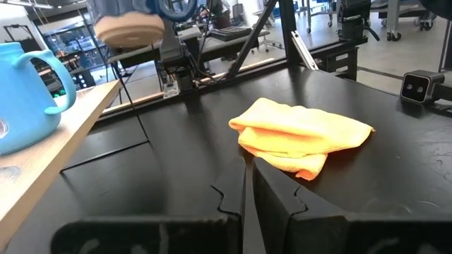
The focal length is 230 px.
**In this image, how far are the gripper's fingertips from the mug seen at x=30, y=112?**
22.4 centimeters

